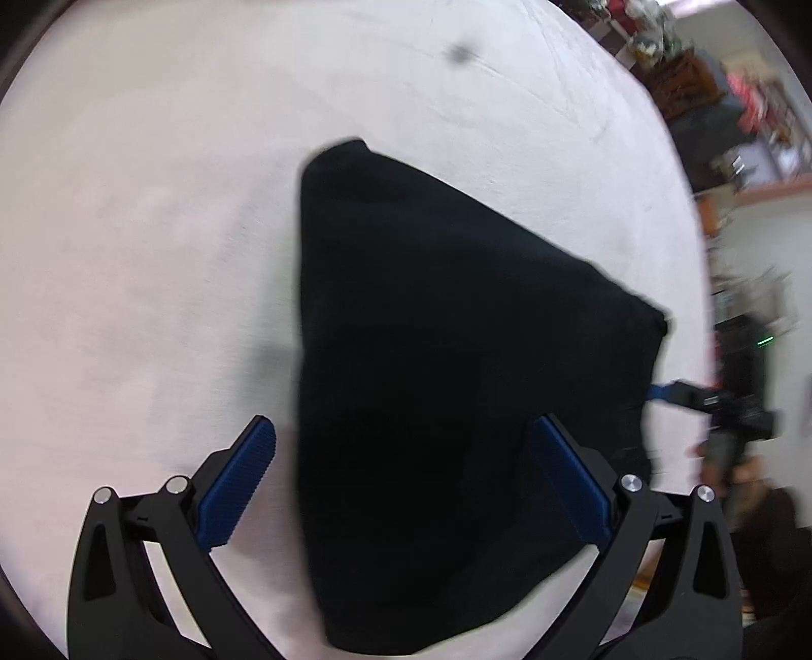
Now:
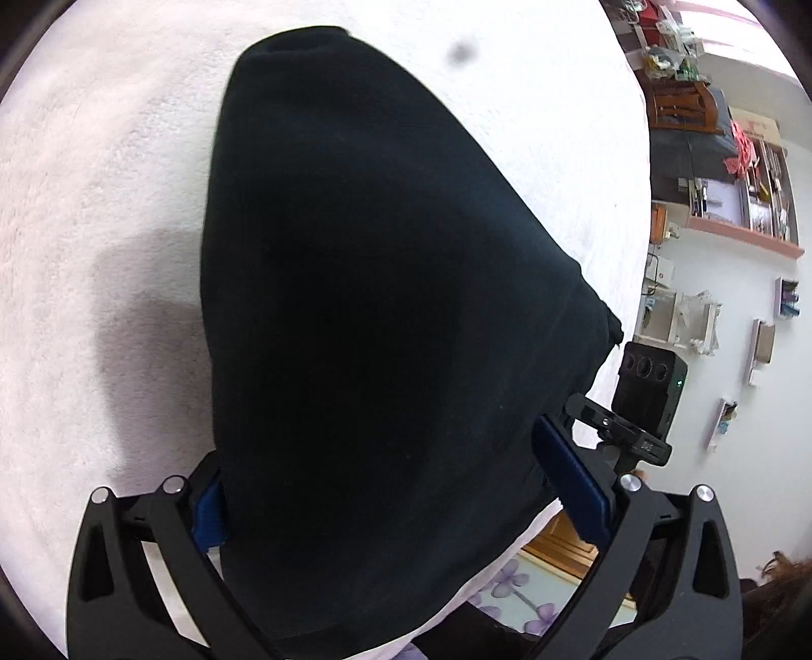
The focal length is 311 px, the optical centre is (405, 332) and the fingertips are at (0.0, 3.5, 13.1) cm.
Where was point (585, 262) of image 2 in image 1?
[631, 270]
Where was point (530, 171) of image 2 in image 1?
[549, 200]
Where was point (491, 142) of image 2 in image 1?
[504, 187]
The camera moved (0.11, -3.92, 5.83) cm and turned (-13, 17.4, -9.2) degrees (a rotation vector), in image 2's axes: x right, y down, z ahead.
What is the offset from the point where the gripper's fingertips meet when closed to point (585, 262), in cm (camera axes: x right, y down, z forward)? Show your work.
Same point in image 1: (631, 270)
Lens distortion: too large to triangulate
Estimated depth: about 24.3 cm
Right of the camera: about 16.4 cm
Down from the camera: about -6.4 cm
From the fingertips = (right, down, depth) - fingertips = (16.4, -6.4, 24.3) - (0.0, 3.5, 13.1) = (16.4, -9.9, 11.2) cm
Would closing now pinch that exact spot? no
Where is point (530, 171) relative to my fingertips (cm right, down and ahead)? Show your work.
Same point in image 1: (549, 200)
Lens distortion: too large to triangulate
Estimated depth: about 14.3 cm
Right of the camera: about 6.8 cm
Down from the camera: about -8.7 cm
From the fingertips = (right, down, depth) - fingertips = (6.8, -8.7, 14.3) - (0.0, 3.5, 13.1) = (6.8, -12.2, 1.2) cm
Would closing now pinch that exact spot? no
